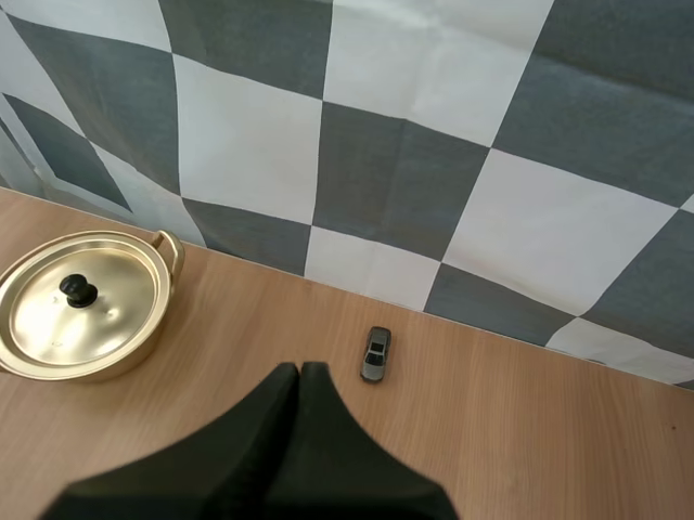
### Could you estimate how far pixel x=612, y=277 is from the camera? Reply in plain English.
Pixel x=612, y=277 sits about 15.8 in away.

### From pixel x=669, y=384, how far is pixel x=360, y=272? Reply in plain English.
Estimated: 15.6 in.

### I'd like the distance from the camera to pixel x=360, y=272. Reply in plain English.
Depth: 20.4 in.

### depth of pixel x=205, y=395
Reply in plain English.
Approximately 17.4 in.

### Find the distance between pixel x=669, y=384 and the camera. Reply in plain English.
19.7 in.

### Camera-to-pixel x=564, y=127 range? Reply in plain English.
Pixel x=564, y=127 sits about 12.8 in away.

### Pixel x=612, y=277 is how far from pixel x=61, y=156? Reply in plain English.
About 28.6 in.

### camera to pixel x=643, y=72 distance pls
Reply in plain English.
I'd estimate 11.0 in.

